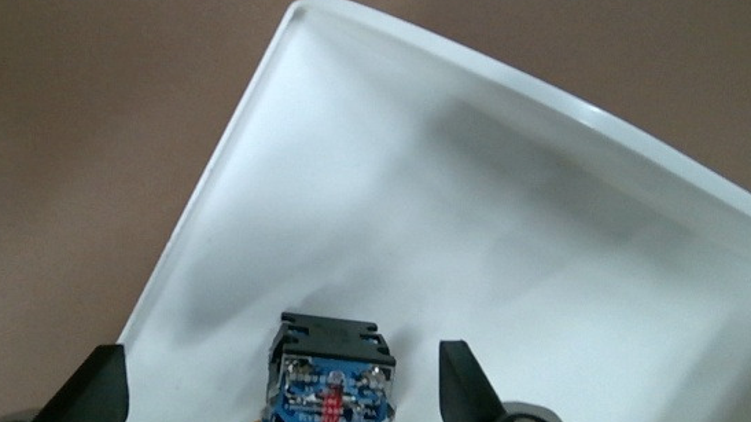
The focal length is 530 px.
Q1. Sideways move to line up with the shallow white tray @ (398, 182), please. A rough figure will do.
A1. 0.04 m right, approximately.

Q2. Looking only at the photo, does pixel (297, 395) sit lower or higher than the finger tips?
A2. In the photo, pixel (297, 395) appears lower than the finger tips.

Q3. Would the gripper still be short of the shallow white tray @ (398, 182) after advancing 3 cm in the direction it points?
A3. No

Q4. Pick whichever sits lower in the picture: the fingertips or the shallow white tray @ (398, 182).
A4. In the picture, the fingertips appear lower than the shallow white tray @ (398, 182).

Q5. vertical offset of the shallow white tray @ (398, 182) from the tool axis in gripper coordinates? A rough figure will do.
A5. You'd move 0.05 m up.

